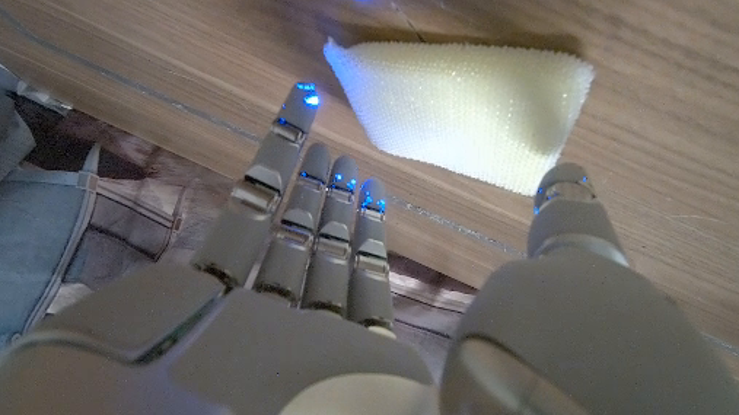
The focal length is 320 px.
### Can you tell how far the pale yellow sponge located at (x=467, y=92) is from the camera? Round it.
Close to 14 centimetres.

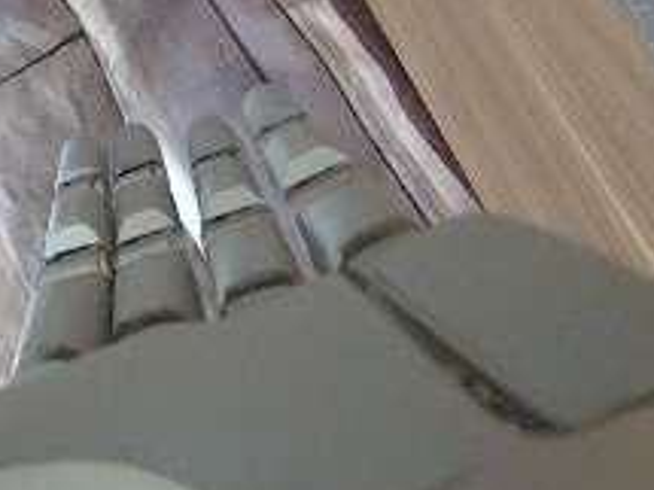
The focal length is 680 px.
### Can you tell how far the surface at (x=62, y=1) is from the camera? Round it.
Close to 58 centimetres.

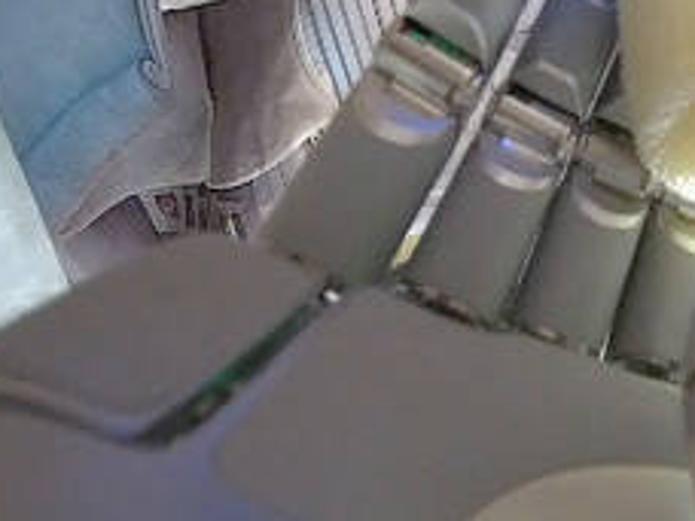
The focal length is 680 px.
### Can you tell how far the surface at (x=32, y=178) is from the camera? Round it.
Close to 77 centimetres.

